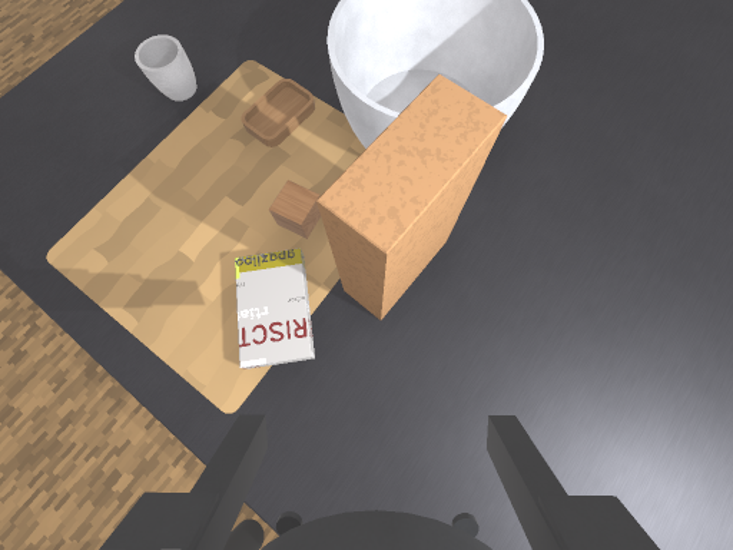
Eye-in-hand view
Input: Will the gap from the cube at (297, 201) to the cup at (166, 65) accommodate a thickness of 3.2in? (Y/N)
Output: Y.
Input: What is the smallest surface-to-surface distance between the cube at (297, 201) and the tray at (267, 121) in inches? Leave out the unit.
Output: 2.5
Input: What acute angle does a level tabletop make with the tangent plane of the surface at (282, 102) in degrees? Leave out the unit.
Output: 1
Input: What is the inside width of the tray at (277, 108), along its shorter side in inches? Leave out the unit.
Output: 1.5
